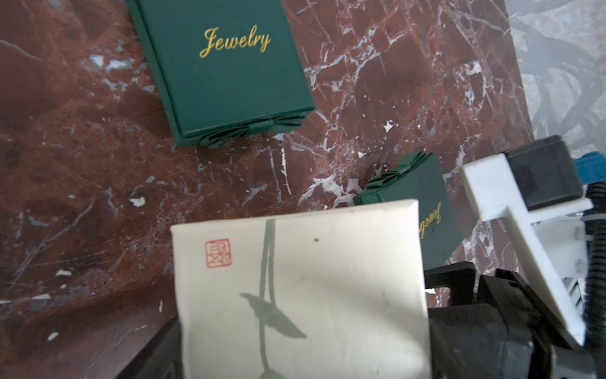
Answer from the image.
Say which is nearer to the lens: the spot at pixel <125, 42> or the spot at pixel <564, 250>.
the spot at pixel <564, 250>
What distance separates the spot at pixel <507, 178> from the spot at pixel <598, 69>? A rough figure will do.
21 in
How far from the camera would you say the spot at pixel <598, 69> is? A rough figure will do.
17 in
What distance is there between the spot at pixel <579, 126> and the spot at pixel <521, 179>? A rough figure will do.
21 in
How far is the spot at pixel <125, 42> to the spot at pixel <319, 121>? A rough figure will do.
5 in
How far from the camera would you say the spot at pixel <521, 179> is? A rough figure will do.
5 in
